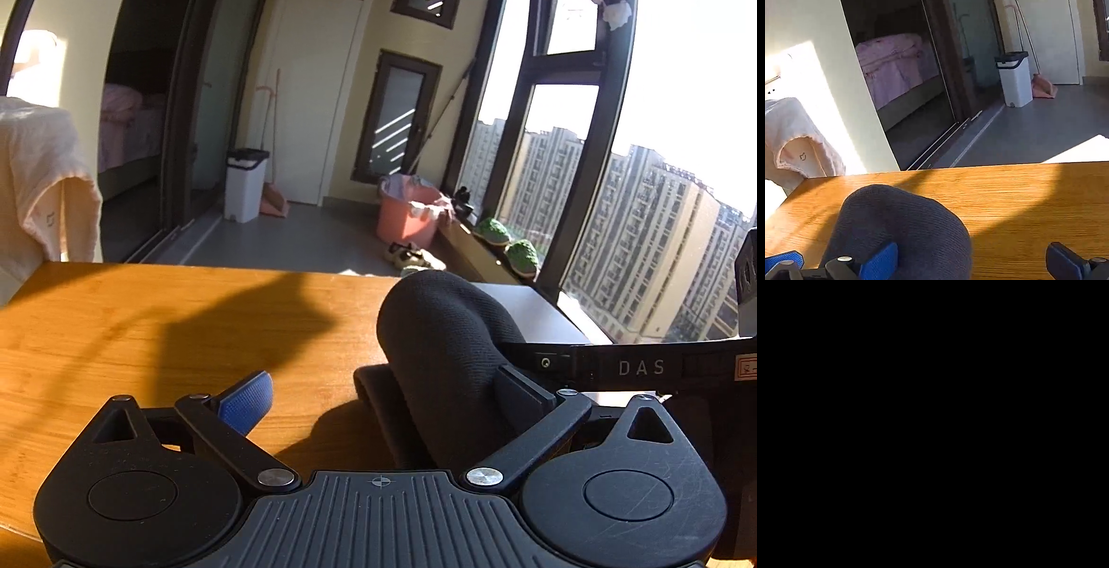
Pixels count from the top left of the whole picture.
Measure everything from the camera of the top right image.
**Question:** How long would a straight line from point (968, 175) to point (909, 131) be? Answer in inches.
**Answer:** Approximately 62.4 in.

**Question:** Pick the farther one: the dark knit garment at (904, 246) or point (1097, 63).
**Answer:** Point (1097, 63).

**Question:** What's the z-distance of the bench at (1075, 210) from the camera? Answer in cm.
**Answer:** Approximately 21.7 cm.

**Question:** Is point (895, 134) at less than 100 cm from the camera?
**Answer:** No.

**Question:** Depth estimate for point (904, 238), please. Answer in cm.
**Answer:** Approximately 13.8 cm.

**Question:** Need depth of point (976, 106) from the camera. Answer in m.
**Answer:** Approximately 1.858 m.

